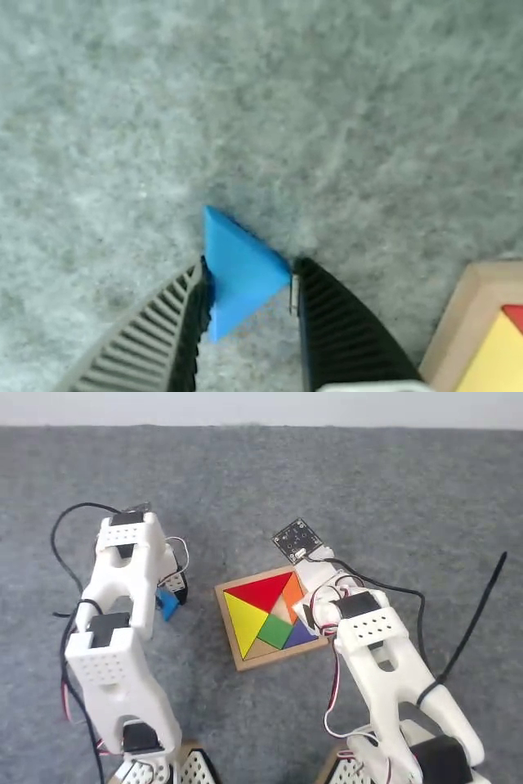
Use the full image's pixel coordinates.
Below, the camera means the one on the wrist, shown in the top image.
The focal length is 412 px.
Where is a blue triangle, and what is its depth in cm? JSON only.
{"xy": [238, 268], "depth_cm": 11.1}
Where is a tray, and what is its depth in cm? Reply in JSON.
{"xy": [466, 311], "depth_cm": 11.9}
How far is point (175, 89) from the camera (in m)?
0.09
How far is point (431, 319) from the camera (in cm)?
13.2
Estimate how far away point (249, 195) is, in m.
0.10
